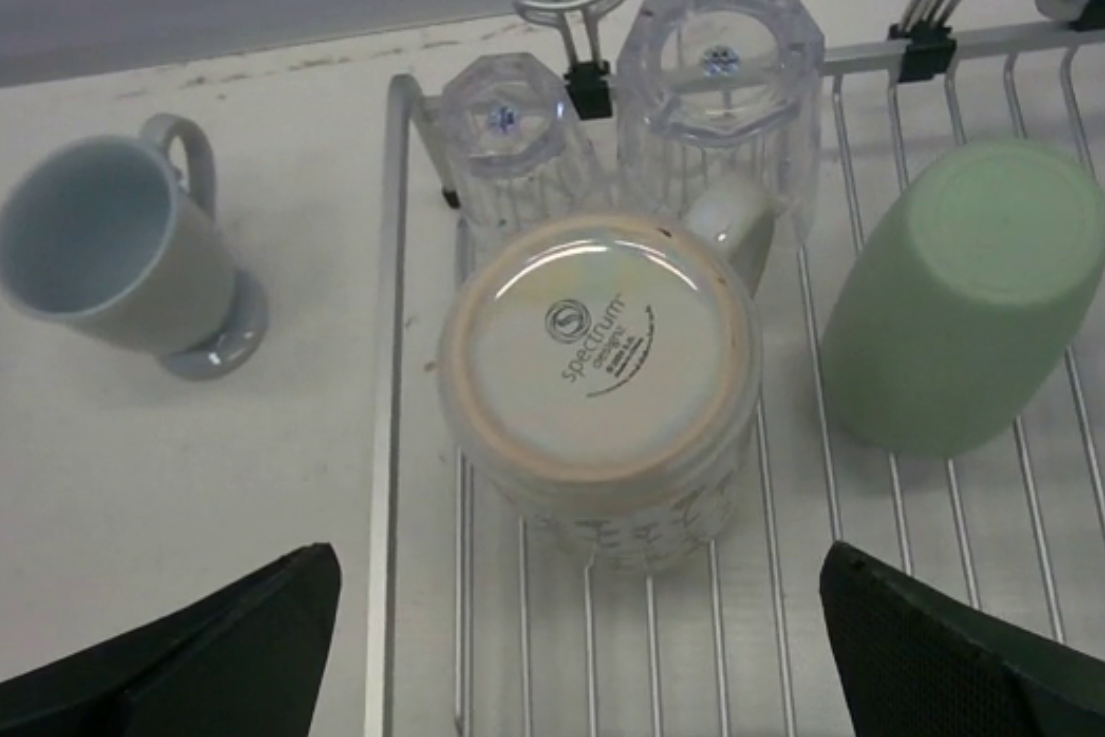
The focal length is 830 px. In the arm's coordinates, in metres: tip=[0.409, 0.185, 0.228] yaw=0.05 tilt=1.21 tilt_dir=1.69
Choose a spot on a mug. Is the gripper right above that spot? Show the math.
Mug: at (110, 250)
Going straight down, the gripper lands at: (663, 656)
Error right in the image ≈ -0.248 m
Error up in the image ≈ 0.182 m
Image right, in the arm's axes = (cos(yaw), sin(yaw)) = (cos(0.05), sin(0.05)) = (0.999, 0.050)
Image up, in the arm's axes = (-sin(yaw), cos(yaw)) = (-0.050, 0.999)
Move = error right × image right + error up × image up = -0.248 × (0.999, 0.050) + 0.182 × (-0.050, 0.999) = (-0.257, 0.169) m
Goal = tip + move = (0.409, 0.185) + (-0.257, 0.169) = (0.152, 0.354) m
Length of the move = √((-0.257)² + 0.169²) = 0.308 m
Lined up (within 0.02 m)? 0.308 ≥ 0.02, so no
